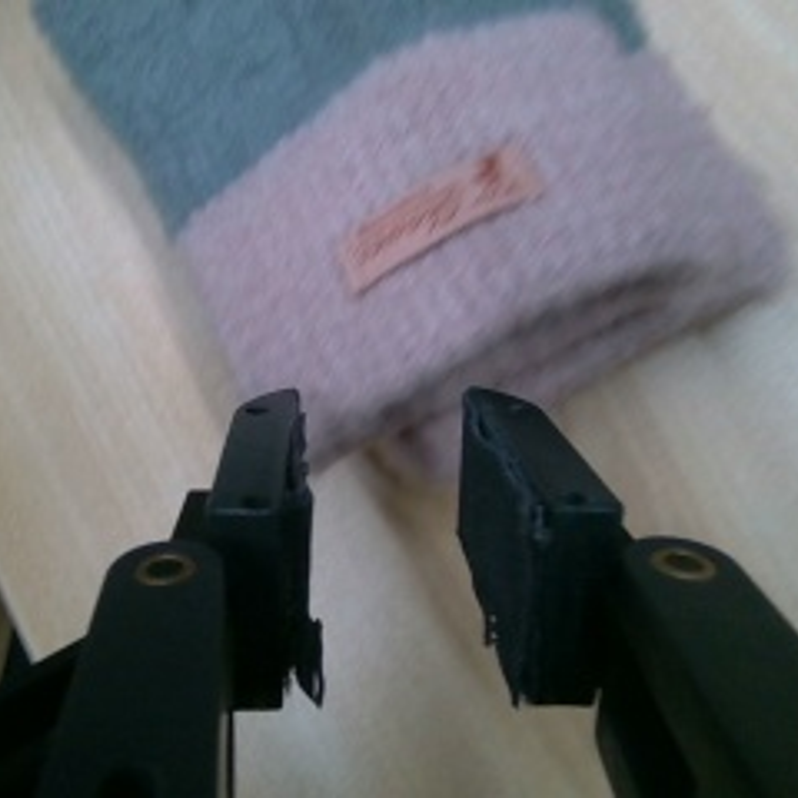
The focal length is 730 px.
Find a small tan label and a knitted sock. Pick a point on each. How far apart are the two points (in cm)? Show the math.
Small tan label: at (497, 181), depth ≈ 11.0 cm
Knitted sock: at (457, 197), depth ≈ 11.2 cm
Gap across the image ≈ 0.6 cm
Depth gap = 11.2 - 11.0 = 0.2 cm
Total distance = √(gap across the image² + depth gap²) = √(0.6² + 0.2²) = 0.6 cm
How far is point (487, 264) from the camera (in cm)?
10.9
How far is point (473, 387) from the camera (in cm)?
11.5
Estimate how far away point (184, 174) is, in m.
0.150
